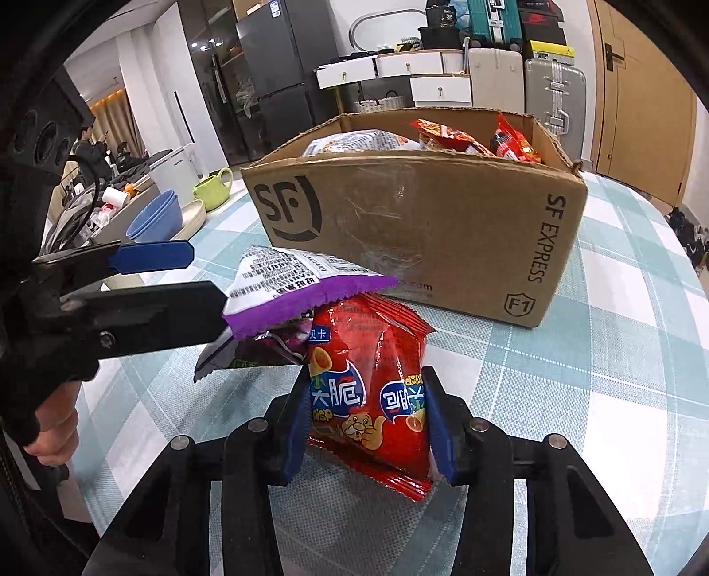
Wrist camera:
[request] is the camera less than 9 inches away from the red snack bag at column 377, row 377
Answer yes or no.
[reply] yes
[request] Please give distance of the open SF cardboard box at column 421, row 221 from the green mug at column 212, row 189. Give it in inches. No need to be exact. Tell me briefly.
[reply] About 29 inches.
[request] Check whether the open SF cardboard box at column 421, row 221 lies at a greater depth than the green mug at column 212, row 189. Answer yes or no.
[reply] no
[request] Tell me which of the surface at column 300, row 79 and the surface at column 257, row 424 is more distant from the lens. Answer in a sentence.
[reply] The surface at column 300, row 79 is further.
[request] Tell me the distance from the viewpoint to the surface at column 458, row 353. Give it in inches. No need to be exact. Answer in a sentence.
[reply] I'd estimate 6 inches.
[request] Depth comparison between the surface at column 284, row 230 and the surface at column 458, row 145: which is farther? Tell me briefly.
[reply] The surface at column 284, row 230.
